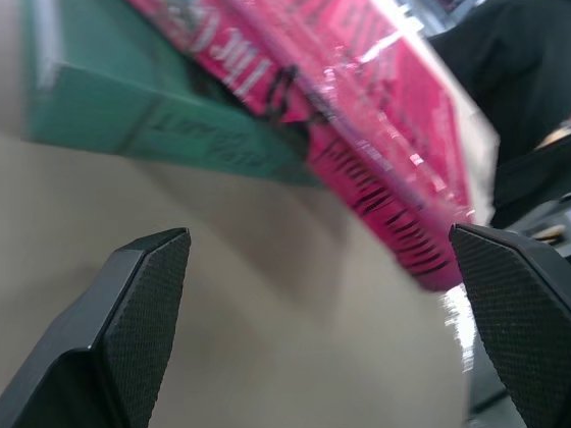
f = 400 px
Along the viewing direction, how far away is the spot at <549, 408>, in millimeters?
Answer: Roughly 67 mm from the viewpoint.
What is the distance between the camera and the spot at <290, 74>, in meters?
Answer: It's 0.123 m away.
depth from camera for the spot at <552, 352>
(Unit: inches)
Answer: Roughly 2.6 in from the viewpoint.
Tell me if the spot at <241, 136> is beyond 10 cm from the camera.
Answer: Yes.
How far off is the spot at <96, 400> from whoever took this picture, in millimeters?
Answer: Close to 62 mm.
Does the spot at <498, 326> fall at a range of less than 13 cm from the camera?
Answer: Yes.
